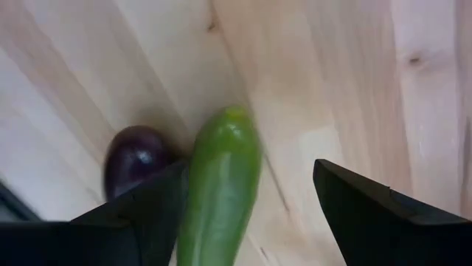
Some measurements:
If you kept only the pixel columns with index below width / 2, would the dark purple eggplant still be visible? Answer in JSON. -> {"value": "yes"}
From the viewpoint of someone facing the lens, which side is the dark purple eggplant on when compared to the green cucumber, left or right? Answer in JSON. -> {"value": "right"}
